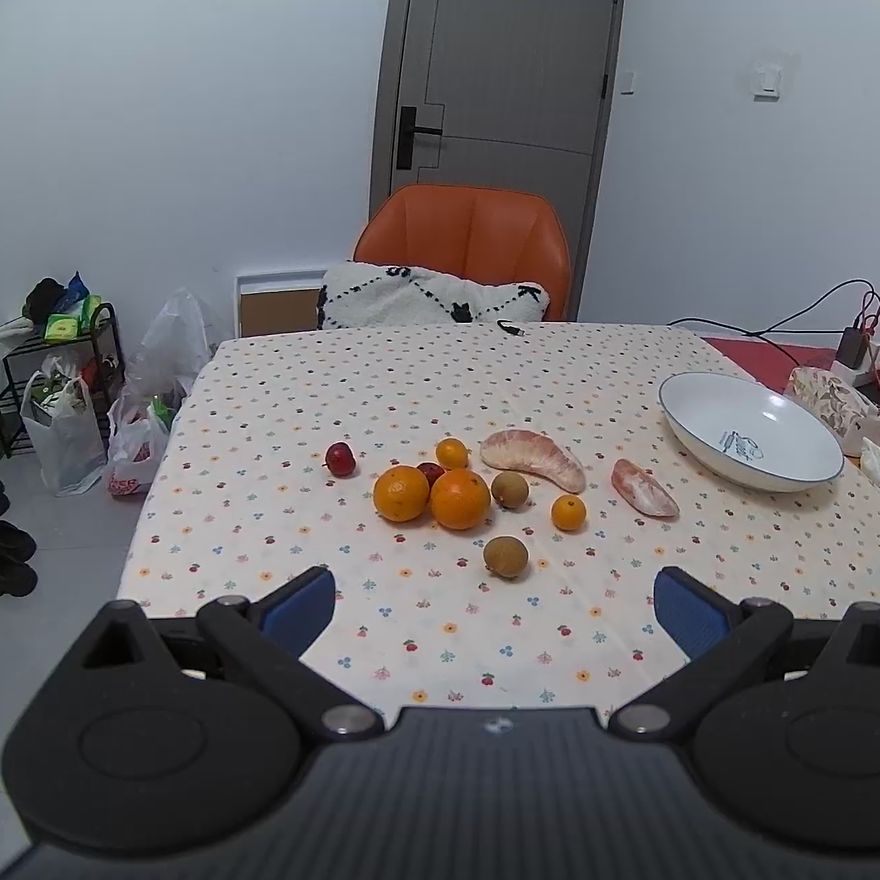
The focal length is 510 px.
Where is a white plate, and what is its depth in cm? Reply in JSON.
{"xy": [737, 426], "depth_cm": 51.3}
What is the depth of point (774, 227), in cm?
107.1
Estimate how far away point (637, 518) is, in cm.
37.9
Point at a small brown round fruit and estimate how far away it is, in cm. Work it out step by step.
Position in the image: (503, 554)
Endpoints: (483, 557), (527, 557)
Size in the image = 527 − 483 = 44 px
Physical size ≈ 2.7 cm
Distance from the camera = focal length × physical size / size in the image = 510 × 2.7 / 44 = 31.3 cm
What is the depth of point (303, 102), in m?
1.32
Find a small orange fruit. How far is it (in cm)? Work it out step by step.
Position in the image: (402, 490)
Endpoints: (373, 493), (429, 493)
Size in the image = 429 − 373 = 56 px
Physical size ≈ 3.8 cm
Distance from the camera = focal length × physical size / size in the image = 510 × 3.8 / 56 = 34.6 cm
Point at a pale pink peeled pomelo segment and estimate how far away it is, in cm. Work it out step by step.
Position in the image: (508, 450)
Endpoints: (484, 440), (583, 472)
Size in the image = √((583 − 484)² + (472 − 440)²) = 104 px
Physical size ≈ 8.7 cm
Distance from the camera = focal length × physical size / size in the image = 510 × 8.7 / 104 = 42.7 cm
